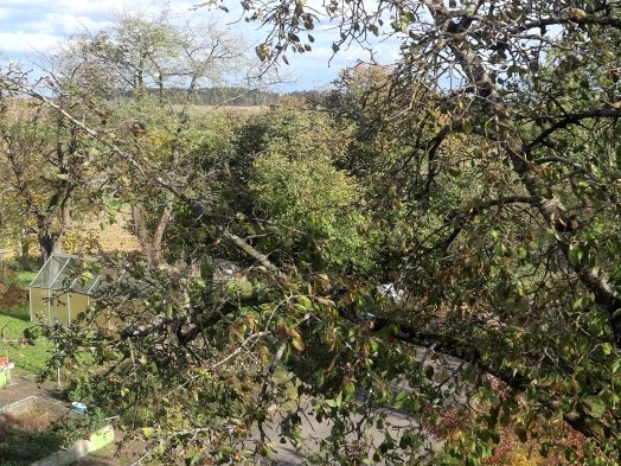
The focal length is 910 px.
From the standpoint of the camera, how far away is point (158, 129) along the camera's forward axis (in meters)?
19.5

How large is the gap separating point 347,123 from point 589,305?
623 cm

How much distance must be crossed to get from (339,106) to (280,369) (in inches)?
291

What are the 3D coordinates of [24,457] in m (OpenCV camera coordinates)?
(-4.87, 3.80, 15.39)

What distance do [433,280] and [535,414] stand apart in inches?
42.7

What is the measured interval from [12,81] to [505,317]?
3.15 metres

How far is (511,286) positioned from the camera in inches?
217

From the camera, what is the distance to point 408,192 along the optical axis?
258 inches

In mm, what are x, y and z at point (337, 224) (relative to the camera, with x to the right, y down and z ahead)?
(635, -218, 22339)

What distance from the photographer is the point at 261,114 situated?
2805 cm

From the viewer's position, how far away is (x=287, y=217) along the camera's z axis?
877 inches

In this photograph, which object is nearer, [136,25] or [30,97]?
[30,97]

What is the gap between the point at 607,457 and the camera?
197 inches

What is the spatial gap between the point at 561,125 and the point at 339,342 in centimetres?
202

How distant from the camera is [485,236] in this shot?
17.5ft

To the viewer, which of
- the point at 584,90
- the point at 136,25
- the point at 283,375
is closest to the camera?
the point at 283,375

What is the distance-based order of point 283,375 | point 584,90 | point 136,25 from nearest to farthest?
1. point 283,375
2. point 584,90
3. point 136,25

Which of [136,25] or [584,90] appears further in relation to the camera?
[136,25]

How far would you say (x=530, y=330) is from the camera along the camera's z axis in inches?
201

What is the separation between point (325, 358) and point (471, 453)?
998 mm

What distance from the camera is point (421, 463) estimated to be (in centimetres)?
576

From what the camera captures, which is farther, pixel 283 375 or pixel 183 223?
pixel 183 223

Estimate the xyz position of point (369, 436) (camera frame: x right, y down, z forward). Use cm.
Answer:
(36, 126, 576)
